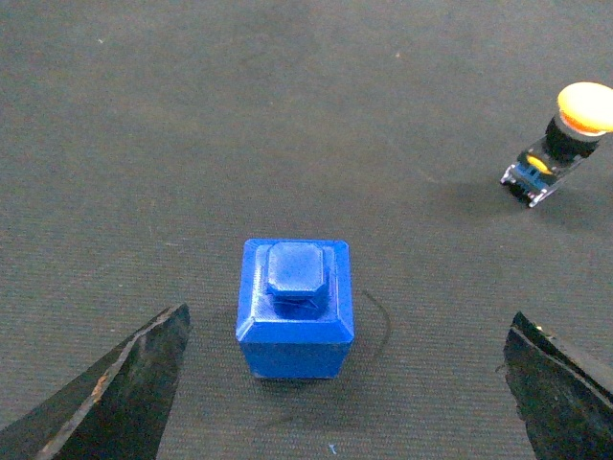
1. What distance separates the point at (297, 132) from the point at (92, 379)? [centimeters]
approx. 27.3 centimeters
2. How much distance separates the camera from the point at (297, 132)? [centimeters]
approx. 31.9 centimeters
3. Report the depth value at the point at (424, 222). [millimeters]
approx. 272 millimeters
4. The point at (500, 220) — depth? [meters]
approx. 0.276 meters
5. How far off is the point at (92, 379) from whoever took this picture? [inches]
approx. 2.9 inches
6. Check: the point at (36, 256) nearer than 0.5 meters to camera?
yes
